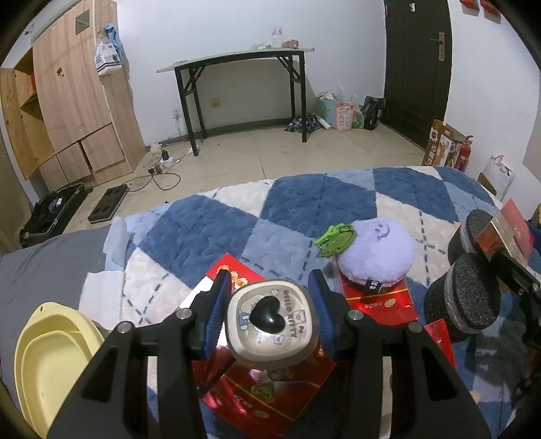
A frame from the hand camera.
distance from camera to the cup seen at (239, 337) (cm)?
Approximately 8.4 centimetres.
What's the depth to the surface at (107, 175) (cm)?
About 126.2 centimetres.
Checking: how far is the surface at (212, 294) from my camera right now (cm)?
Roughly 9.2 centimetres.
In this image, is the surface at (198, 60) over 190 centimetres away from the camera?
no
